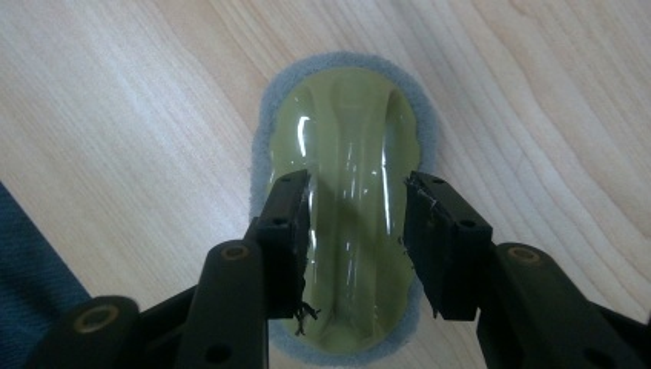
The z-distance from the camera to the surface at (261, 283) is 0.062m.
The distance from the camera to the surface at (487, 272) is 0.071m.
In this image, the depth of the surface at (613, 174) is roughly 0.167m.
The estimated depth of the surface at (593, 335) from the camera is 0.050m.
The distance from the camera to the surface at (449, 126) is 0.164m.
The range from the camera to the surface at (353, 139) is 0.105m.
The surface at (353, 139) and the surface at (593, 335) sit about 0.073m from each other.
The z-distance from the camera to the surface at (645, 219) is 0.168m.
